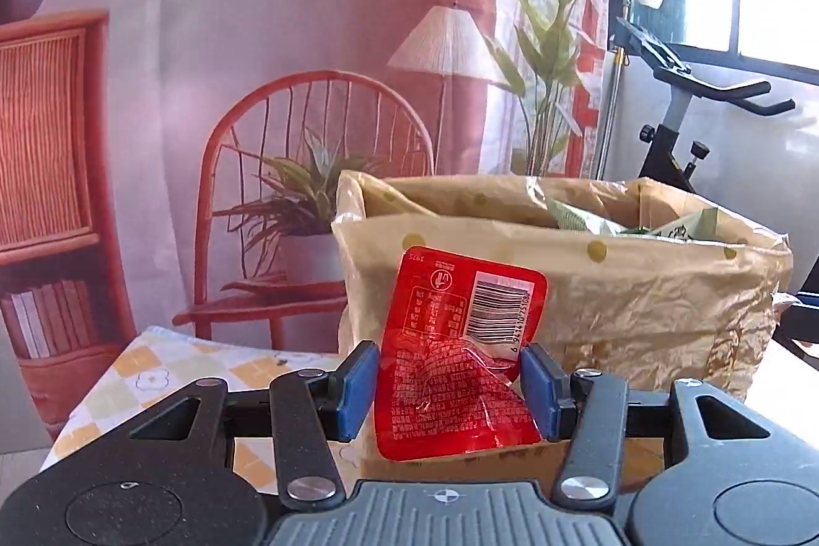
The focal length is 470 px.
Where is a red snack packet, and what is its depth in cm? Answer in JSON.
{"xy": [461, 317], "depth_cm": 14.9}
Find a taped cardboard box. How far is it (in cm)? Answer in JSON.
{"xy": [653, 311], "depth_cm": 23.7}
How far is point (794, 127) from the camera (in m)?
1.065
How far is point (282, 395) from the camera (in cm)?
8.9
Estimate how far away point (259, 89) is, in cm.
57.8
